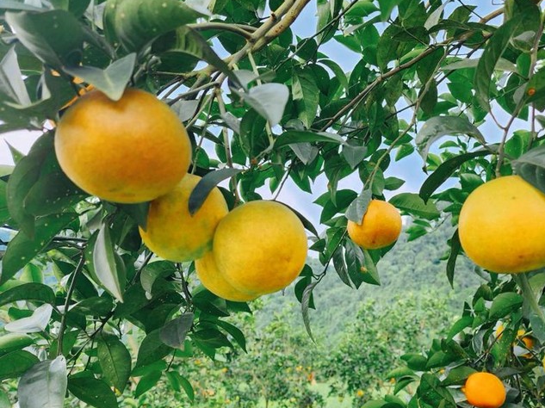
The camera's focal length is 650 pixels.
How wide must the gripper open to fit around the ripe orange located at <123, 147>?
[1] 16.8 cm
[2] 8.9 cm
[3] 4.7 cm
-> [2] 8.9 cm
Can you tell whether the dark green leaf located at <114, 361> is broader than 1.3 cm?
[1] No
[2] Yes
-> [2] Yes
When you look at this photo, can you tell me which of the two, the leaf located at <492, 61> or the dark green leaf located at <114, 361>, is positioned farther away from the camera that took it?
[1] the leaf
[2] the dark green leaf
-> [2] the dark green leaf
